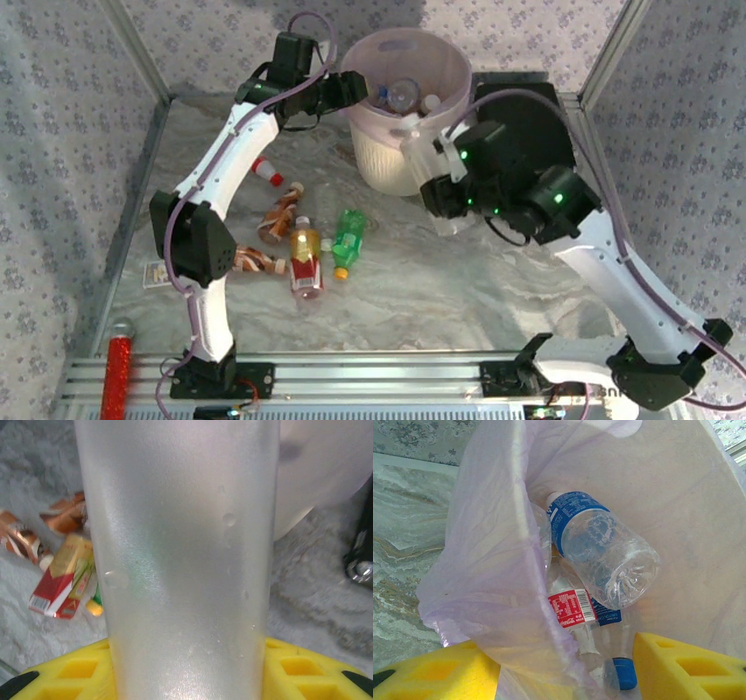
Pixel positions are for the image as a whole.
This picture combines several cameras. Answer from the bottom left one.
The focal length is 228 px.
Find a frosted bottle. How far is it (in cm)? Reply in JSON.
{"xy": [186, 548], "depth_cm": 6.1}
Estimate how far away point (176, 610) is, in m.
0.063
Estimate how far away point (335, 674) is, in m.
0.060
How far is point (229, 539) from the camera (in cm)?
6.2
